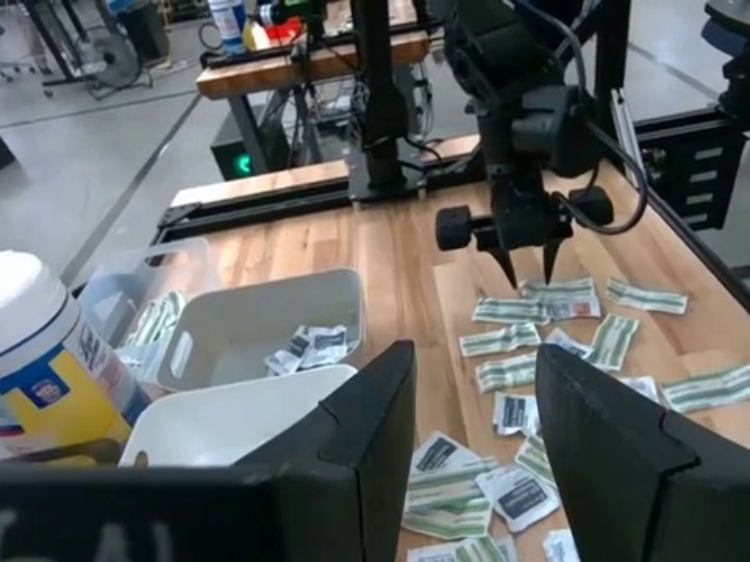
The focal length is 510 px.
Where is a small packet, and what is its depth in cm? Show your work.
Position in the image: (522, 498)
Edge pixels: (500, 467), (538, 520)
Size in pixels = sqrt((538 - 500)^2 + (520 - 467)^2) = 65 px
Actual size: about 5.1 cm
Distance = focal length * actual size / size in pixels = 510 * 5.1 / 65 = 40.0 cm
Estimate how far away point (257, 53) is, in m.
1.707
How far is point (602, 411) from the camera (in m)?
0.074
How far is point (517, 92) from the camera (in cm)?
45.7
